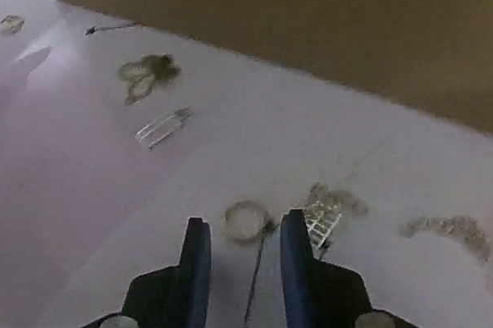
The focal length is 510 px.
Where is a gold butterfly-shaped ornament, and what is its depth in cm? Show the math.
Location: (149, 73)
Edge pixels: (126, 85), (175, 61)
Apparent span = sqrt((175 - 126)^2 + (85 - 61)^2) = 55 px
Real span: about 2.0 cm
Distance from the camera = focal length * real span / apparent span = 510 * 2.0 / 55 = 18.5 cm
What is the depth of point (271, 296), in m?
0.124
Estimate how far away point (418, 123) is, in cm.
14.8
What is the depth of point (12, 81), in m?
0.197
